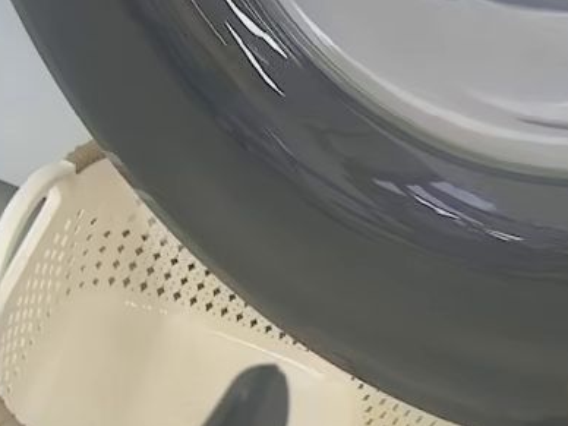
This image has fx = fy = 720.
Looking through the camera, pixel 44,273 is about 46.7 centimetres away.
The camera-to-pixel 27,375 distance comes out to 49.4 centimetres.
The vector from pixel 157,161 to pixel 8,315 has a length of 14.5 centimetres.
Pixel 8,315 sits 41.5 centimetres from the camera.
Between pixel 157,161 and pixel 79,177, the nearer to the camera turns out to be pixel 157,161.
